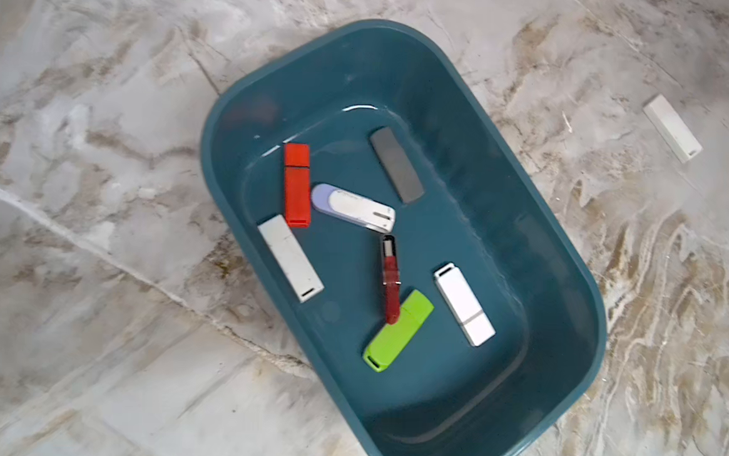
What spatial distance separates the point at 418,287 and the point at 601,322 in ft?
0.368

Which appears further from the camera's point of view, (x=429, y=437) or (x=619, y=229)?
(x=619, y=229)

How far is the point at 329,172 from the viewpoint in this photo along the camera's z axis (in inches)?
11.81

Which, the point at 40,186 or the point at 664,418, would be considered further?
the point at 664,418

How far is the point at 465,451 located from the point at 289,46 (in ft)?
0.940

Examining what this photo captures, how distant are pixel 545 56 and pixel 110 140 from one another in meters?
0.336

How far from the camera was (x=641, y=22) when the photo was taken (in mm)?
395

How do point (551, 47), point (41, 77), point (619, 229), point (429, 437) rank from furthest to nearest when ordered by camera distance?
point (551, 47)
point (619, 229)
point (41, 77)
point (429, 437)

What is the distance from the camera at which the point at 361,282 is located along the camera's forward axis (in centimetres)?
28.4

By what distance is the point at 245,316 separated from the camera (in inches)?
10.53

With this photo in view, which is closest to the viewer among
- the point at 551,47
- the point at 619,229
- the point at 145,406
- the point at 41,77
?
the point at 145,406

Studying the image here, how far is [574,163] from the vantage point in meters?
0.345

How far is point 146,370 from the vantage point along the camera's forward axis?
0.248m

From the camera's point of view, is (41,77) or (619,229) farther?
(619,229)

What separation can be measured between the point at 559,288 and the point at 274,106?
0.209 metres

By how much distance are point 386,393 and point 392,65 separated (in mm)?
203

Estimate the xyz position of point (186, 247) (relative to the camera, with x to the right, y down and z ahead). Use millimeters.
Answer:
(-117, 14, 272)

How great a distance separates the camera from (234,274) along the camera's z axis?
27.3cm

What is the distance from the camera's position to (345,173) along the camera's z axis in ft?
0.990

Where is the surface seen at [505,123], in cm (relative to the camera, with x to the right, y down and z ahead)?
(10.9, -7.4, 34.2)

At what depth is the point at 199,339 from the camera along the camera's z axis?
0.259 metres

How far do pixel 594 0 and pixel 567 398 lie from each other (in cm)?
32.6

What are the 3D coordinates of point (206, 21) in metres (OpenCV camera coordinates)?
(-0.114, -0.136, 0.317)
